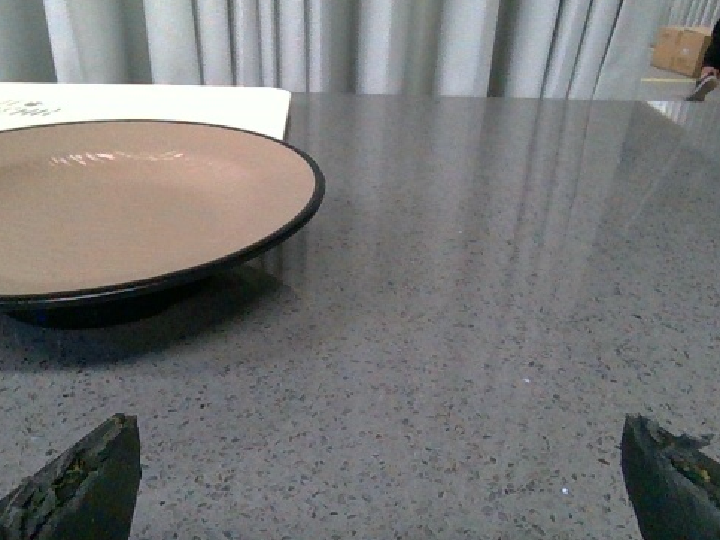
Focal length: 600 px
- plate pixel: (82, 203)
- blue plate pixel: not found
